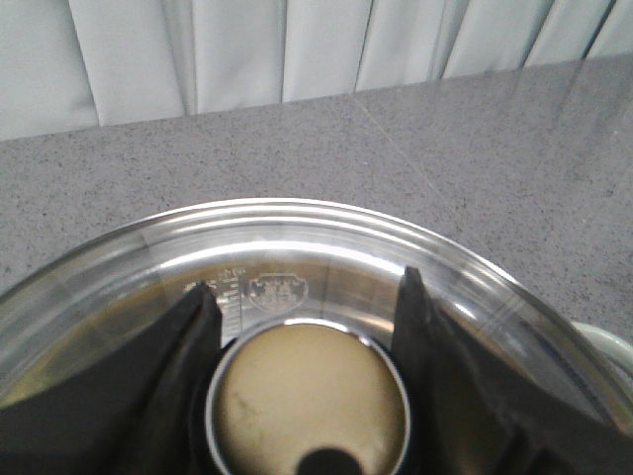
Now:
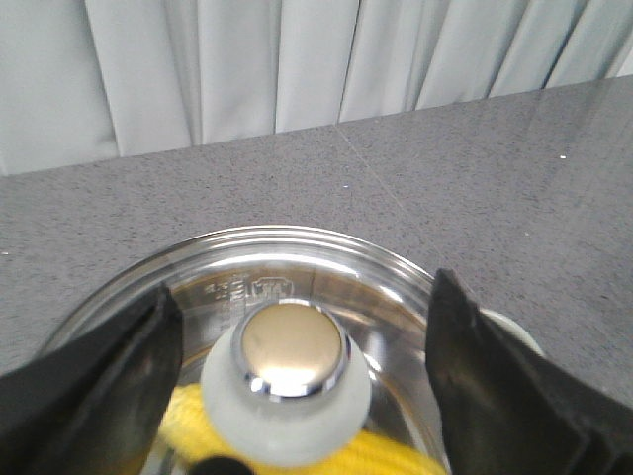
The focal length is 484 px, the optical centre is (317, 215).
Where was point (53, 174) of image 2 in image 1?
[19, 145]
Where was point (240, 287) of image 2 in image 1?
[234, 287]
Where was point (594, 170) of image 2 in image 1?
out of view
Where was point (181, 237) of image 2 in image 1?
hidden
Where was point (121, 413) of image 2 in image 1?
on the gripper
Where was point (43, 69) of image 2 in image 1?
[0, 13]
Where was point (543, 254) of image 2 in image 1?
[605, 245]
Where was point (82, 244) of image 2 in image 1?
[47, 228]
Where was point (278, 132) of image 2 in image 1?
[285, 100]
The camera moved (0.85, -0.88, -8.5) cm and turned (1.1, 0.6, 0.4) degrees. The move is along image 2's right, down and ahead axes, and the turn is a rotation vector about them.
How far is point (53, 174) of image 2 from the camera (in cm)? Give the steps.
Match in image 1: (19, 145)
Lens distortion: small
With the camera's turn undone = (19, 145) rotated by (-1.1, -0.6, -0.4) degrees = (12, 156)
Disparity in x = 12 - 53 = -41 px
Pixels from centre = 12 - 317 = -305 px
Depth = (focal length · move right - pixels from centre · move ahead) / disparity = (484 · 0.85 - (-305) · (-8.5)) / (-41) = (411.4 - 2592.5) / (-41) = -2181.1 / (-41) = 53.2 cm
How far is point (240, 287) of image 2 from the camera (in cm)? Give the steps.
Match in image 1: (234, 287)
Lens distortion: small
With the camera's turn undone = (234, 287) rotated by (-1.1, -0.6, -0.4) degrees = (229, 297)
Disparity in x = 229 - 240 = -11 px
Pixels from centre = 229 - 317 = -88 px
Depth = (focal length · move right - pixels from centre · move ahead) / disparity = (484 · 0.85 - (-88) · (-8.5)) / (-11) = (411.4 - 748) / (-11) = -336.6 / (-11) = 30.6 cm
